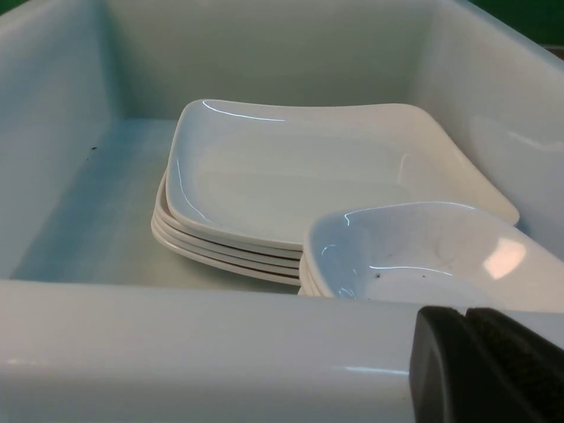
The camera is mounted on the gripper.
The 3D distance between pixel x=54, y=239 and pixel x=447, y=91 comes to 38 centimeters.
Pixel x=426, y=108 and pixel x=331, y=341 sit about 49 centimeters from each other.
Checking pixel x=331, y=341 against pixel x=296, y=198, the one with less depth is pixel x=331, y=341.
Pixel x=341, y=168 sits 45 centimeters from the camera.
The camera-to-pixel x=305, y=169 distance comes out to 44 centimeters.
